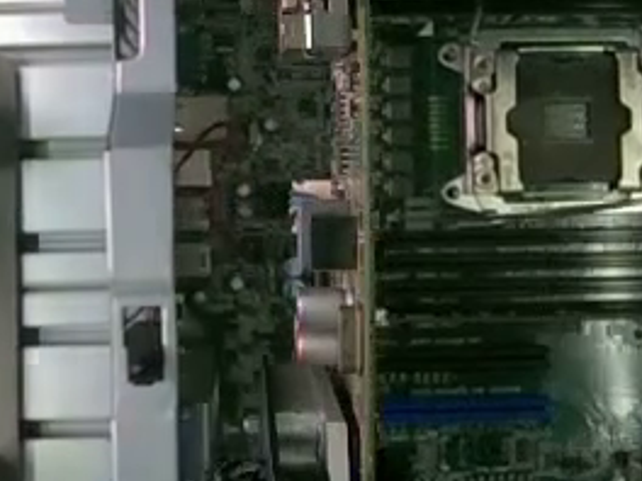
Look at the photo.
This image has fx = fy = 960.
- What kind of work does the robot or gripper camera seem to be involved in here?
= It seems to be working on or inspecting the inside of computer hardware.
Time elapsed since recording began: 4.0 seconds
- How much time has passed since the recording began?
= 4.0 seconds have passed since the recording began.
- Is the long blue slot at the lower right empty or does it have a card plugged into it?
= The long blue slot looks empty, with no card plugged into it.
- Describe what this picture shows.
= The picture shows the inside of computer equipment, with green circuit boards, a square metal-framed processor socket, dark slots, one blue slot and a grey metal frame on the left.
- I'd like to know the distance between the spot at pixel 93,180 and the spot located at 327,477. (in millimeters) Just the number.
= 292
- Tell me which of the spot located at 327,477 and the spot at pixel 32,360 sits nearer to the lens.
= spot located at 327,477
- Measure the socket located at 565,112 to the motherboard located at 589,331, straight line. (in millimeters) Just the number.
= 90
